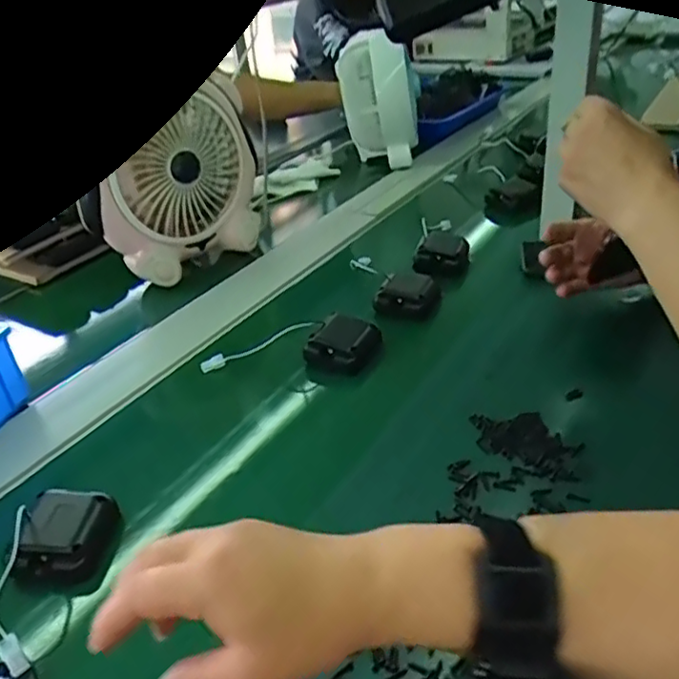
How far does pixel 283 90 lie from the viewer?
1454mm

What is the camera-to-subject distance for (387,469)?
80.3 centimetres

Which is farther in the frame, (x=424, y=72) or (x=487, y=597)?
(x=424, y=72)

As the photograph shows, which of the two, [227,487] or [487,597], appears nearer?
[487,597]

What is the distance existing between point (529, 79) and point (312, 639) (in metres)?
1.86

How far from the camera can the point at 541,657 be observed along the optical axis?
0.26 meters

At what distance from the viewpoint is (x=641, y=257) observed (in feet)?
1.54

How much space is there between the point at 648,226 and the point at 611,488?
29.1cm

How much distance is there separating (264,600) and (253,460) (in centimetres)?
68.6

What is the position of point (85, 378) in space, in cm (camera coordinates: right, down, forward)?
(-27.5, 4.2, 68.8)

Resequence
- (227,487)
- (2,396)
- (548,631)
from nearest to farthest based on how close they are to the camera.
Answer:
(548,631), (2,396), (227,487)

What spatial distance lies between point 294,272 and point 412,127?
0.43 metres

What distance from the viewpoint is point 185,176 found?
818 millimetres

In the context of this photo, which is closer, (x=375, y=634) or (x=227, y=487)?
(x=375, y=634)

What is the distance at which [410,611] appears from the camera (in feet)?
0.89

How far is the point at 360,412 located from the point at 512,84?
4.974 feet

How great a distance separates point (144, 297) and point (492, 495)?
57.4cm

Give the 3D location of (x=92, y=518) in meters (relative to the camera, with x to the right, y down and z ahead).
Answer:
(-0.188, 0.136, 0.483)

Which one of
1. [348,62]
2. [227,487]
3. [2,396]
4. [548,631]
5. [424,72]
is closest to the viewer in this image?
[548,631]

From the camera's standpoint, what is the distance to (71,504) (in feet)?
1.61

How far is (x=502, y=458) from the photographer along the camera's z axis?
0.52 m

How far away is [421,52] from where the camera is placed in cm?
213.6

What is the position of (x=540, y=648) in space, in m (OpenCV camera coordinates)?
(0.083, 0.127, 0.261)
